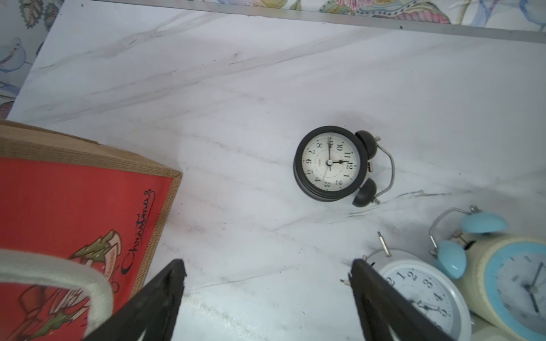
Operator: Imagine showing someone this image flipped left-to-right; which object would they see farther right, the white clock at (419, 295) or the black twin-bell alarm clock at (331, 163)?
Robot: the black twin-bell alarm clock
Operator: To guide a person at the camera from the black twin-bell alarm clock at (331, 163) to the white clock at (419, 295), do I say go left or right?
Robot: right
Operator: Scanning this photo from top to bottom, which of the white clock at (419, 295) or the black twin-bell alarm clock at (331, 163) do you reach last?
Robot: the white clock
